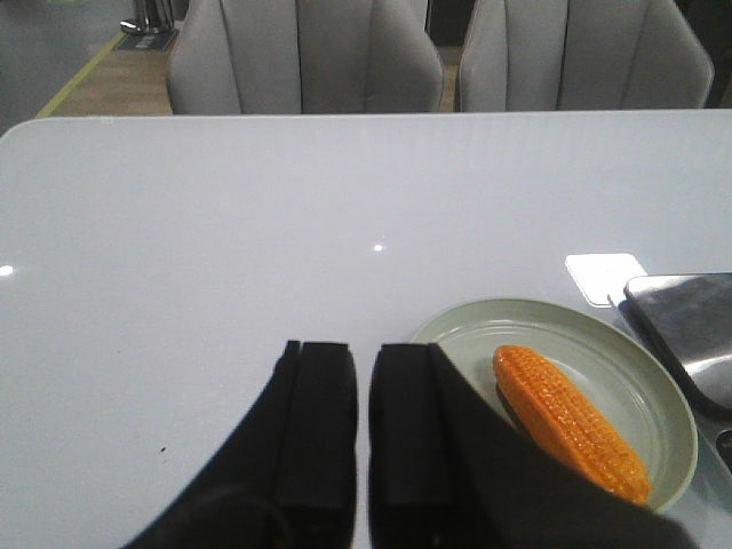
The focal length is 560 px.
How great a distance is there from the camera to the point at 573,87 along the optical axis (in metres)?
1.16

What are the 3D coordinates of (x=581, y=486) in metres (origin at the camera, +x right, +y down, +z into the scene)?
(0.026, 0.029, 0.068)

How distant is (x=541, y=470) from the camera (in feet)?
0.23

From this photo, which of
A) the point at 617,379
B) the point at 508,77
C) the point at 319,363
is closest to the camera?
the point at 319,363

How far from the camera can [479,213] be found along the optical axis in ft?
2.08

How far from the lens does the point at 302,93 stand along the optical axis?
3.655 feet

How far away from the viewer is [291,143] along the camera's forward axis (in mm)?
764

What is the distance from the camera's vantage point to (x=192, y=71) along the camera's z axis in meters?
0.95

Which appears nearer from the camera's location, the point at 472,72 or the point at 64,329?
the point at 64,329

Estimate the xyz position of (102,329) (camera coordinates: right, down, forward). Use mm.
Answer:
(-220, 67, 471)

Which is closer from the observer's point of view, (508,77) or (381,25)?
(381,25)

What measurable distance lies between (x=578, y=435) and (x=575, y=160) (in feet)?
1.58

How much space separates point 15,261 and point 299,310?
11.14 inches

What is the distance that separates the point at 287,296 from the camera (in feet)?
1.67

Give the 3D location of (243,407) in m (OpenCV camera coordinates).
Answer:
(-0.090, 0.116, 0.411)

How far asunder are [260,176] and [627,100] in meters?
0.82

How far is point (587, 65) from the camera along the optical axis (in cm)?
113.9

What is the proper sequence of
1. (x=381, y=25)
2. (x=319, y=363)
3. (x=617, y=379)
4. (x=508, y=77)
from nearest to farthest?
(x=319, y=363), (x=617, y=379), (x=381, y=25), (x=508, y=77)

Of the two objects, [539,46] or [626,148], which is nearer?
[626,148]

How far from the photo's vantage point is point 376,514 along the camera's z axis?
0.08m

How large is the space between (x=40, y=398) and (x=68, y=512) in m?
0.10

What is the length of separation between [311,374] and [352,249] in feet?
1.55
